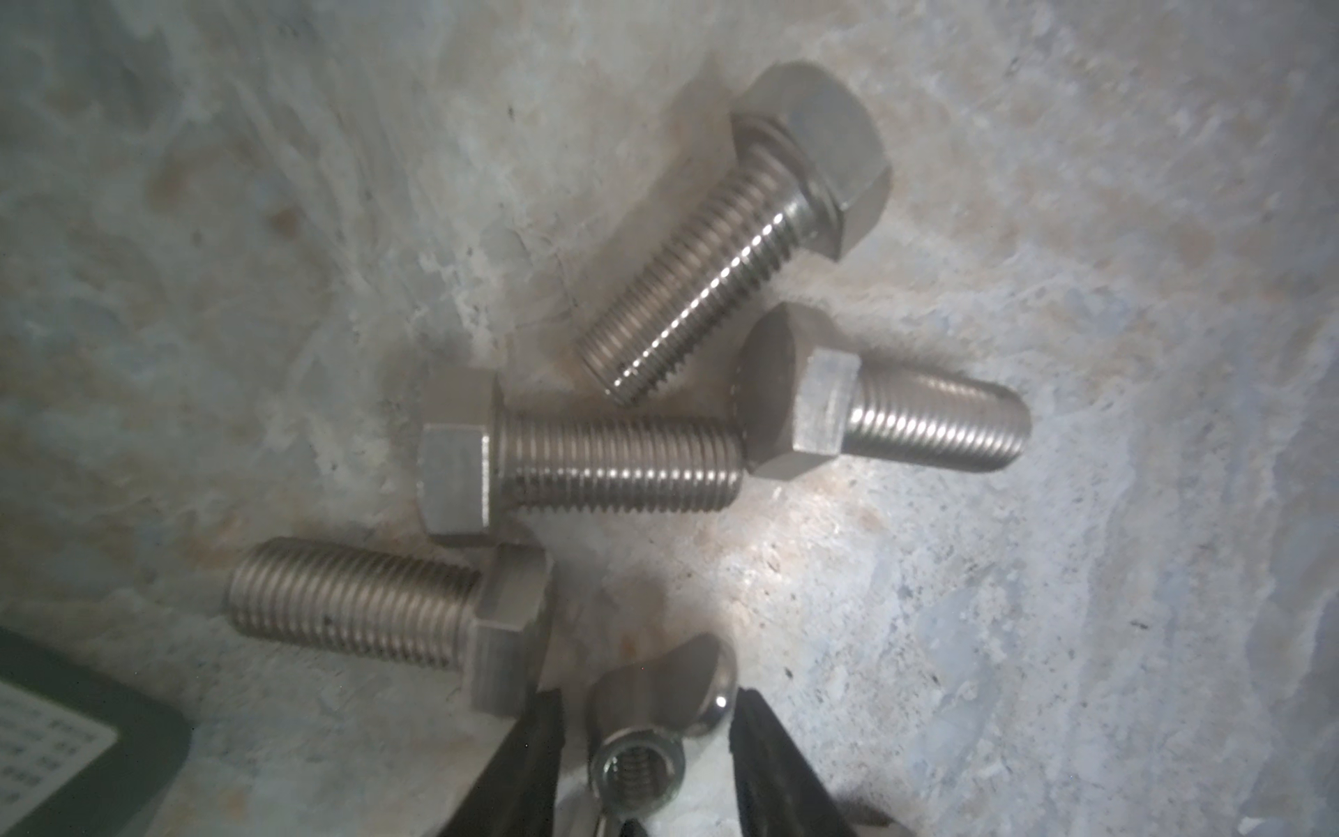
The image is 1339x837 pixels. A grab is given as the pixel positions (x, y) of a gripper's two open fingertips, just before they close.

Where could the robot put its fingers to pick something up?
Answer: [[208, 598], [589, 596]]

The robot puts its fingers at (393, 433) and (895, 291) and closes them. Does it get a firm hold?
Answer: Yes

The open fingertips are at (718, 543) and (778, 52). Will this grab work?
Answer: Yes

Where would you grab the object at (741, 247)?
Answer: [[563, 234], [787, 533]]

